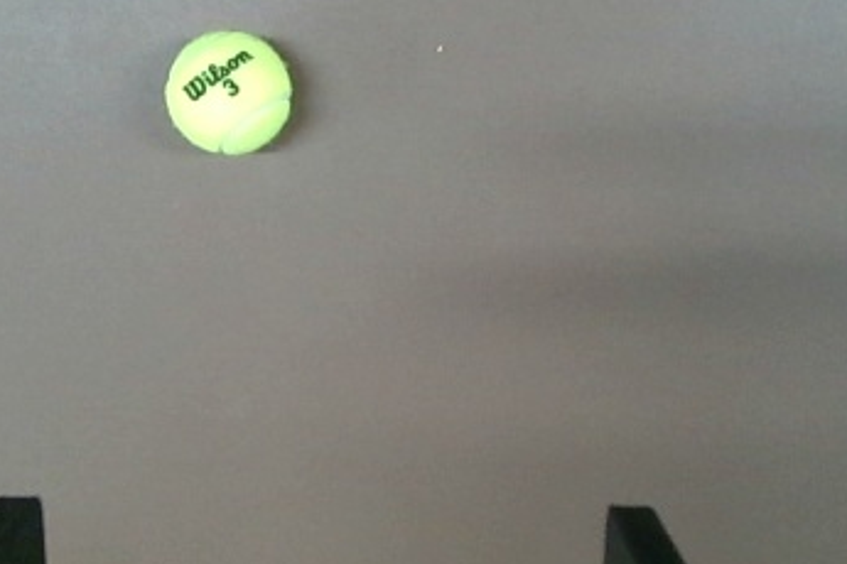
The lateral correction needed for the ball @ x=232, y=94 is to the left.
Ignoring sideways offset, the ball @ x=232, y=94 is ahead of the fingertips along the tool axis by 34.7 cm.
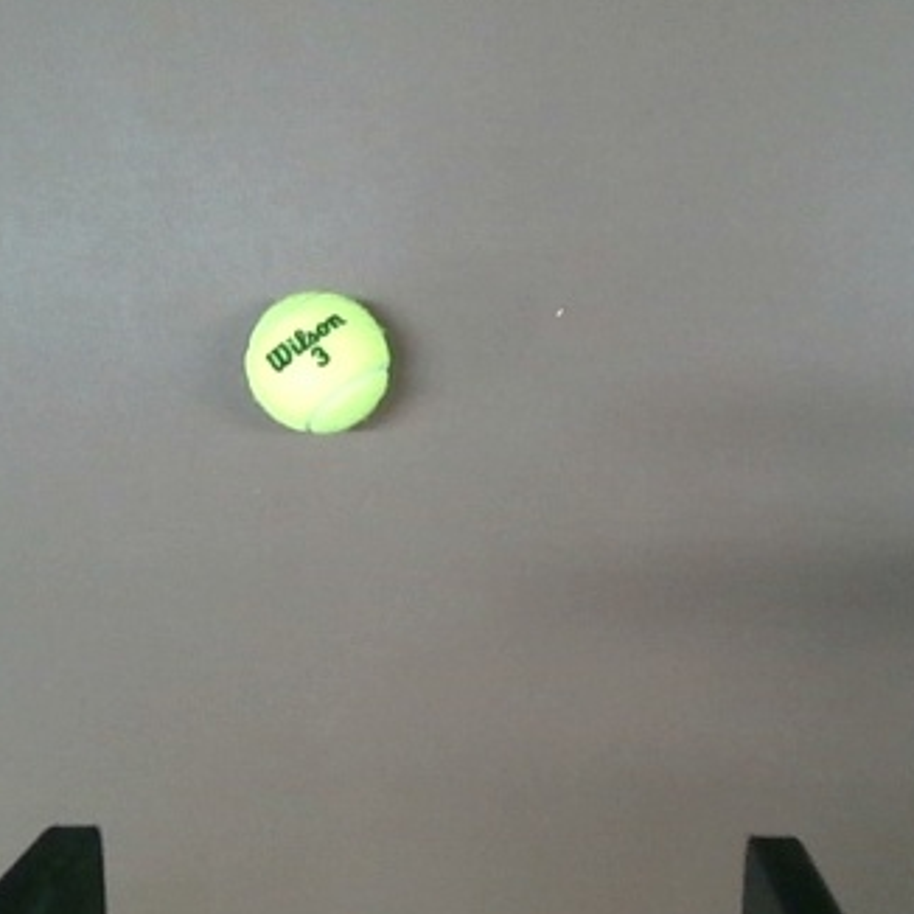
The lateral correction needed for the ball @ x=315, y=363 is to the left.
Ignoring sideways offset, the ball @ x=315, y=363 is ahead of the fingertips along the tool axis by 34.5 cm.
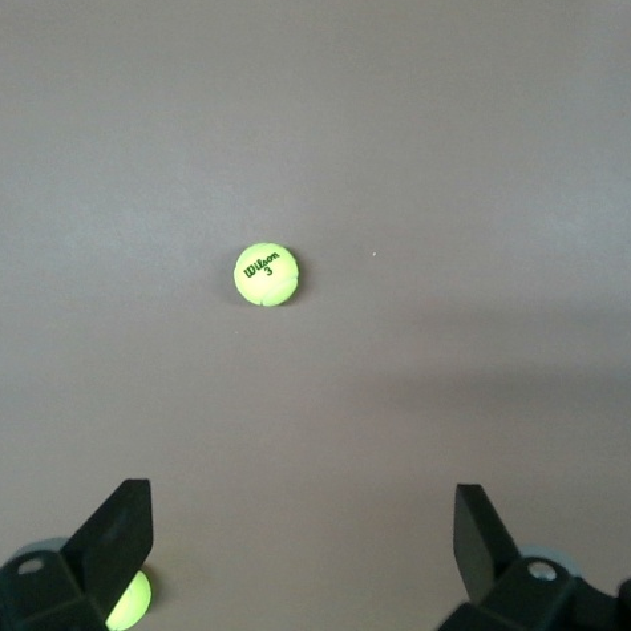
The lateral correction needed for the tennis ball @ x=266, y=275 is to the left.
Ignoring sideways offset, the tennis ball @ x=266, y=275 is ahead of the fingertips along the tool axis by 37.6 cm.
